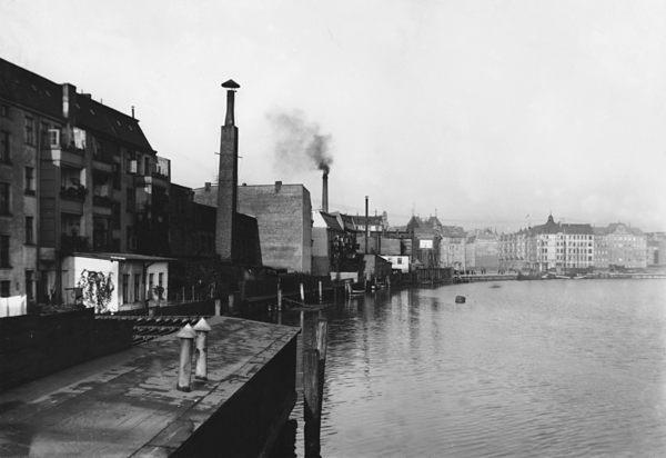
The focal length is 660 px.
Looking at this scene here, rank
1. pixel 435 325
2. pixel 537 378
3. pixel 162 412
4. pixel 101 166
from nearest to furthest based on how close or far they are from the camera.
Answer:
pixel 162 412, pixel 537 378, pixel 101 166, pixel 435 325

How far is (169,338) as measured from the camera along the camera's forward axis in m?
15.8

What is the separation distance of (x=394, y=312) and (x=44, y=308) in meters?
41.5

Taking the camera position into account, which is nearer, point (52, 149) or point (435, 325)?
point (52, 149)

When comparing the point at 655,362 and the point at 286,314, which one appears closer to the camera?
the point at 655,362

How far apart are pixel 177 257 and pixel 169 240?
269 centimetres

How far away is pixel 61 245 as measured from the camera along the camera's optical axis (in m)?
39.6

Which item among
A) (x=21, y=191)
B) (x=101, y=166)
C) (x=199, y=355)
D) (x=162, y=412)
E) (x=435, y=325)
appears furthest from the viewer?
(x=435, y=325)

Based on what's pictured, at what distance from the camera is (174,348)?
46.8ft

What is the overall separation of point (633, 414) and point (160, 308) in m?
19.9

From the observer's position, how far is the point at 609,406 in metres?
23.9

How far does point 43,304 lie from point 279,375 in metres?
24.3

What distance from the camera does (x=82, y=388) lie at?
9734mm

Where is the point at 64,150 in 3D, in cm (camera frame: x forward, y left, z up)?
(3988, 1616, 472)

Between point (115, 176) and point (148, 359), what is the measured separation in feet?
126

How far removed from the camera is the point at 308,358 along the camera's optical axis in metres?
16.3

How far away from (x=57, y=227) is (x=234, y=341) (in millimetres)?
26192

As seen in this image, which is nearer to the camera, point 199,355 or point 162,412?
point 162,412

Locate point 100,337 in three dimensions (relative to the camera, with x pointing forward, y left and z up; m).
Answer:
(12.23, 4.30, -2.00)

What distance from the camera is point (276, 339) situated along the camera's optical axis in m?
18.0

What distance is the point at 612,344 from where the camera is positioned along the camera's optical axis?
42.1 metres

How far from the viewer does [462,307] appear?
78.8 m

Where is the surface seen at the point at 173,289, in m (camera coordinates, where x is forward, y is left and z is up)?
(48.16, 11.60, -4.40)
